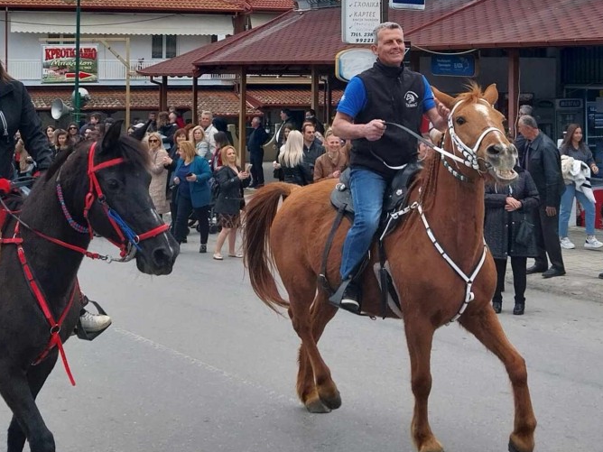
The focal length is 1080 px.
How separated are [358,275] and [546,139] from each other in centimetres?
720

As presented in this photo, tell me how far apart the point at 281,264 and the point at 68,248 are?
268 cm

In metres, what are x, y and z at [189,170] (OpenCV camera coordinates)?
(-1.78, -0.88, 17.09)

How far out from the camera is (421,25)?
2291 cm

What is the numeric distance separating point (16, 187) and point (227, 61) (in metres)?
20.8

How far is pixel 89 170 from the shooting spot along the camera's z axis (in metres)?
5.11

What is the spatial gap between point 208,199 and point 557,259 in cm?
579

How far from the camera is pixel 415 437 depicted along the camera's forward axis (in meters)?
6.32

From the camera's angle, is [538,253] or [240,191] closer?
[538,253]

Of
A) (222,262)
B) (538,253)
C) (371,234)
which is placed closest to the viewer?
(371,234)

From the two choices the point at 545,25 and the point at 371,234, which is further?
the point at 545,25

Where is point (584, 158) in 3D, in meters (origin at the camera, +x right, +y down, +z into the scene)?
(4.43, -1.06, 17.15)

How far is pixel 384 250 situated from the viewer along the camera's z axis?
22.2 ft

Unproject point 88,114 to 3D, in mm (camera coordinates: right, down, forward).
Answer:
(-9516, -4991, 48051)

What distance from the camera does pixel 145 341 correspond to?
32.1 feet

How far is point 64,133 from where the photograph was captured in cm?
2116

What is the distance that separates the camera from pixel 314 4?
98.9ft

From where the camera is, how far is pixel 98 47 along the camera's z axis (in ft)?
175

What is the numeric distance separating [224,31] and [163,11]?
3.26 meters

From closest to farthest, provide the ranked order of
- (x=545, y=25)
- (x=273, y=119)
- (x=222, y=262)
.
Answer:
(x=222, y=262) → (x=545, y=25) → (x=273, y=119)

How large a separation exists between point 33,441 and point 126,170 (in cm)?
132

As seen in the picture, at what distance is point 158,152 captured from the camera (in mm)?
16834

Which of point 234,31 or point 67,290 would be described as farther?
point 234,31
